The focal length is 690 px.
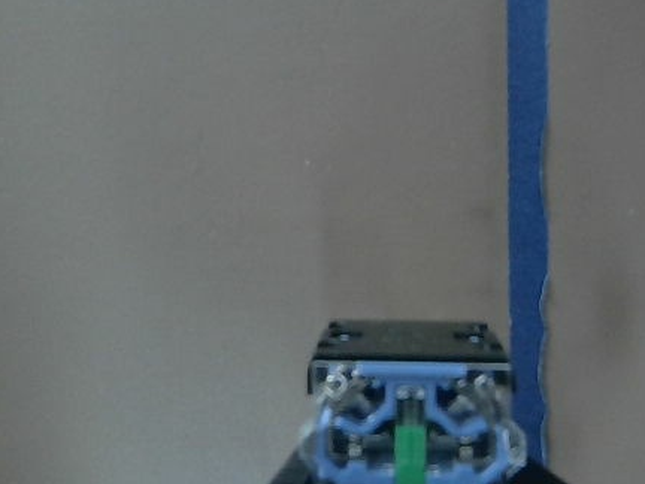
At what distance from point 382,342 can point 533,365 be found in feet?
0.218

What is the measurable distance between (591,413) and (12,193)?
166 millimetres

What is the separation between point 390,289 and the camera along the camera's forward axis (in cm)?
18.1

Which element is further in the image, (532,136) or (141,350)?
(141,350)

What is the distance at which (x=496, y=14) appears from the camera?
17.0 centimetres

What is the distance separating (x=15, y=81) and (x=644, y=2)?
165 millimetres

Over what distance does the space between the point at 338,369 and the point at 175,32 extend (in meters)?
0.107

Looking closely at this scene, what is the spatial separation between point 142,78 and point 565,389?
137 mm

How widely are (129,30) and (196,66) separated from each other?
0.021 meters

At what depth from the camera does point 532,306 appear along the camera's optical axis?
176 mm

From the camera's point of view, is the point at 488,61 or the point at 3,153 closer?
the point at 488,61

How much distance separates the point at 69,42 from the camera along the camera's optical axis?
188 mm

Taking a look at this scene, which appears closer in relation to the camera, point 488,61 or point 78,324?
point 488,61

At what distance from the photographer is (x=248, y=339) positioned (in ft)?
0.620

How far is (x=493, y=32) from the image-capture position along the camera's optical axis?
0.170 meters

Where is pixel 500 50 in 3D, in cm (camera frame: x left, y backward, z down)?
(-4.5, -17.0, -4.8)

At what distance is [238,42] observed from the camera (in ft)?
0.593

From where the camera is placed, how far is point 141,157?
0.188 meters

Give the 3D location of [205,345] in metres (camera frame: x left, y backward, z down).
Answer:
(0.032, -0.191, 0.028)

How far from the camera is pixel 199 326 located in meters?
0.191

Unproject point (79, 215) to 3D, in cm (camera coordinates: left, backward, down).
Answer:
(6.6, -19.3, -0.7)
